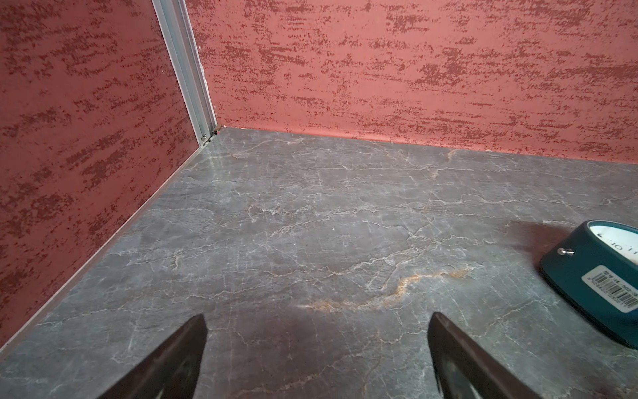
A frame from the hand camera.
### distance from camera to pixel (186, 356), in inches? No need to be exact. Leave out the unit.
3

### depth from camera for pixel (567, 97)
(Unit: inches) No need to be exact. Leave out the unit.
14

### How far away from the viewer does pixel (199, 363) sit, in inches? No need to be exact. Leave out the unit.
4

### Where along the depth axis is pixel (582, 239), counting from the camera, in inches? No need to be exact. Leave out the unit.
8

### As seen in the photo, which lies farther from the camera: pixel (452, 131) or pixel (63, 148)?
pixel (452, 131)

### Estimate the distance between the camera and pixel (94, 92). (Unit: inches) No need to be exact. Leave out the unit.
11

